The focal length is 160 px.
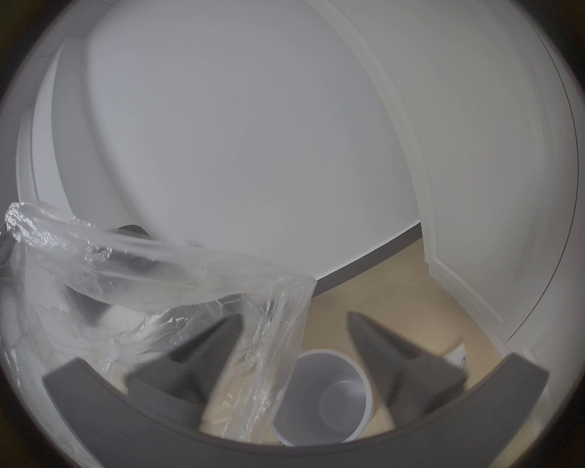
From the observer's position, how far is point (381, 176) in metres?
0.552

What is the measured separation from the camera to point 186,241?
64.0cm

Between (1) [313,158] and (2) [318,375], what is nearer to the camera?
(2) [318,375]

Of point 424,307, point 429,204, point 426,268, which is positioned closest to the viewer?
point 429,204

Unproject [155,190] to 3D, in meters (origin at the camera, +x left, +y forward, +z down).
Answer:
(0.605, 0.537, -0.197)

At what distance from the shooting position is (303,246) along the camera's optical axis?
666 millimetres

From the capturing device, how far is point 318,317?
66.3 cm

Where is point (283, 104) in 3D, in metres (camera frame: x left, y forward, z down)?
(0.033, 0.444, -0.450)

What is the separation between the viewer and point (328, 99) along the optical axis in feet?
1.429

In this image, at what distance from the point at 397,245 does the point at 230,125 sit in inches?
34.57

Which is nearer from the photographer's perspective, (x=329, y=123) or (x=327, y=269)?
(x=329, y=123)

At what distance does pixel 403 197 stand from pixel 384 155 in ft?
0.677

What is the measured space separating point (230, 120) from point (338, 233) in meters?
0.604

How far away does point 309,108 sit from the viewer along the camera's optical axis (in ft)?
1.479

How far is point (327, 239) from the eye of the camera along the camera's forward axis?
65.6 cm

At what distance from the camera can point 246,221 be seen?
2.012 ft

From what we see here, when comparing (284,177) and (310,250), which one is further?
(310,250)

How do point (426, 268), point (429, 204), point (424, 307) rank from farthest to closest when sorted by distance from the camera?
point (426, 268) > point (424, 307) > point (429, 204)

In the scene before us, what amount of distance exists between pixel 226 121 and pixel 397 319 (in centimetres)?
93.3

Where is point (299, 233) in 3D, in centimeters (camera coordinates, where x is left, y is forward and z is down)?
(-2.4, 64.1, -0.8)

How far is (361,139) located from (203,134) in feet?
1.915

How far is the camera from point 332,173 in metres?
0.548

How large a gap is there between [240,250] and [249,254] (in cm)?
4.2
